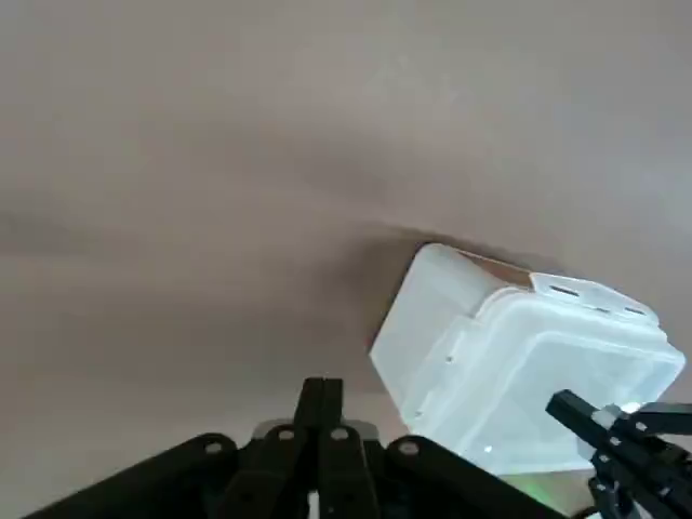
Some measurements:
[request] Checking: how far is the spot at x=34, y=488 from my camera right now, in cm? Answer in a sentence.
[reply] The camera sees the spot at x=34, y=488 at a depth of 34.3 cm.
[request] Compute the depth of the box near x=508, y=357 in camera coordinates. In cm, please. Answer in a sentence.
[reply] The box near x=508, y=357 is at a depth of 27.7 cm.
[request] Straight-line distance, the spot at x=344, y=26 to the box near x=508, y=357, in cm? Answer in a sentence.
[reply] The vector from the spot at x=344, y=26 to the box near x=508, y=357 has a length of 24.4 cm.
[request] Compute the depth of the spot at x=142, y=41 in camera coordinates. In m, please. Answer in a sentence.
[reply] The estimated depth of the spot at x=142, y=41 from the camera is 0.240 m.
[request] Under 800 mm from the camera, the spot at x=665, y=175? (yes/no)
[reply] yes
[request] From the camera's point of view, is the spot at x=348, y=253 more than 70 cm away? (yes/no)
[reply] no
